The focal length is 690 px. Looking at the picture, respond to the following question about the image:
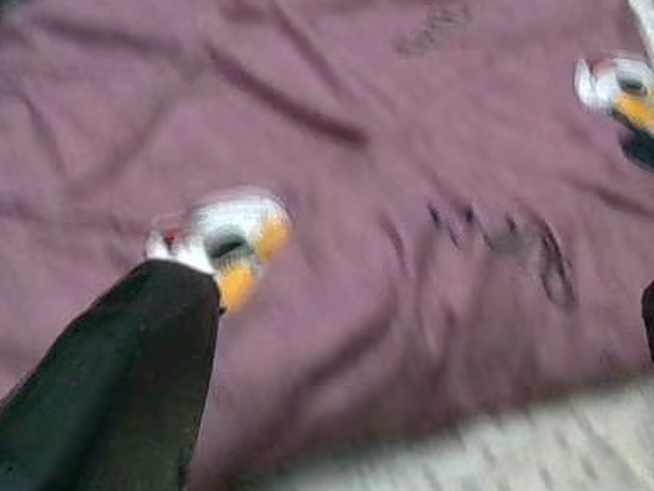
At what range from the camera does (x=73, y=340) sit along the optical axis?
0.07 m

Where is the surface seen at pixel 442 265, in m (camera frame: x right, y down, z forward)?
(0.050, 0.009, 0.291)

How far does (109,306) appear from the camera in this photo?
0.08 metres

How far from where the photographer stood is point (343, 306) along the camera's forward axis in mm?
272

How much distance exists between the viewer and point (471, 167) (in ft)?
1.17

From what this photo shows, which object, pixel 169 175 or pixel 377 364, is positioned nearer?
pixel 377 364

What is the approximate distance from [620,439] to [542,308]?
0.08m

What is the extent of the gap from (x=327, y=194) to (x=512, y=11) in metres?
0.32

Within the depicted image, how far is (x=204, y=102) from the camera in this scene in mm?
448

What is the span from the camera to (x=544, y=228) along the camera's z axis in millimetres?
321

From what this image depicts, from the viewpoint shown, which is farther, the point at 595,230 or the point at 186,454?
the point at 595,230

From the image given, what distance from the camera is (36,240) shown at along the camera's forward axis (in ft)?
1.19

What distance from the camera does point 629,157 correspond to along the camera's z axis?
0.42m

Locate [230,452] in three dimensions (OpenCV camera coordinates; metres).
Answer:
(-0.035, 0.076, 0.257)

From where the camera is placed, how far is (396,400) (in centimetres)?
28.0

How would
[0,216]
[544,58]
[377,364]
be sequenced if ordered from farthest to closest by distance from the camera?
[544,58] → [0,216] → [377,364]

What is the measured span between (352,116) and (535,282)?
0.608ft

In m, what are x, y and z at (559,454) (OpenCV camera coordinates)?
(0.109, 0.098, 0.314)

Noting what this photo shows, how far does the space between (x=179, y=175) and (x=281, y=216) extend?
2.80 inches

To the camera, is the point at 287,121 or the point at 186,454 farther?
the point at 287,121

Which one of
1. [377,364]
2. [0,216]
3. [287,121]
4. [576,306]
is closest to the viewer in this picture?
[377,364]

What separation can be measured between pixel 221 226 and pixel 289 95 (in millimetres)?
125

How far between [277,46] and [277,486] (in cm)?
31.1
